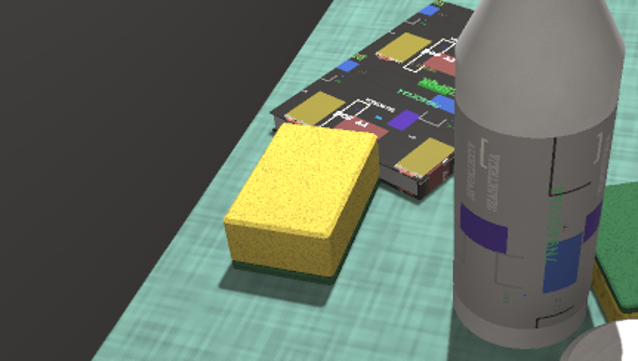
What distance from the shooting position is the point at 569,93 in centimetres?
36.3

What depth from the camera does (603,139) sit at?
1.276 ft

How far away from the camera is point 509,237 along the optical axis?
41.3 cm

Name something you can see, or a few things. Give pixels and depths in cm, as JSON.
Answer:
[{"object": "sponge", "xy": [304, 203], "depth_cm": 50.4}]

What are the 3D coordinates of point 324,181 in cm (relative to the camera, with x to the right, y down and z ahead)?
(0.3, 0.1, 51.8)

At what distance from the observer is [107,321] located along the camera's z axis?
72.6 cm

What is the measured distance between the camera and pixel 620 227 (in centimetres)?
48.5

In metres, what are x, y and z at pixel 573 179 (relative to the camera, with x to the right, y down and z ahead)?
(0.109, 0.000, 0.392)

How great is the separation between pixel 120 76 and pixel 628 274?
1.357ft

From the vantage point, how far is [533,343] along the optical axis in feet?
1.491

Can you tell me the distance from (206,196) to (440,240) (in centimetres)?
15.5

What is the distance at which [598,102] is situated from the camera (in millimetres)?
372

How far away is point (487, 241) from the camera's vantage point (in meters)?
0.422
